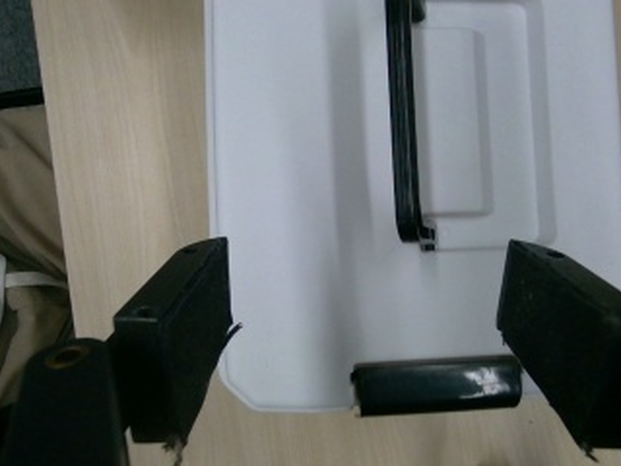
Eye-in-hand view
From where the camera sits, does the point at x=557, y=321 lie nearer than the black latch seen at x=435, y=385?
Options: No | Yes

Yes

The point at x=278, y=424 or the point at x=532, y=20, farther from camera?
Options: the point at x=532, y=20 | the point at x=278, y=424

the point at x=278, y=424

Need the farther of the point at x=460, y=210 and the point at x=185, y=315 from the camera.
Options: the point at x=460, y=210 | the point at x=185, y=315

the point at x=460, y=210

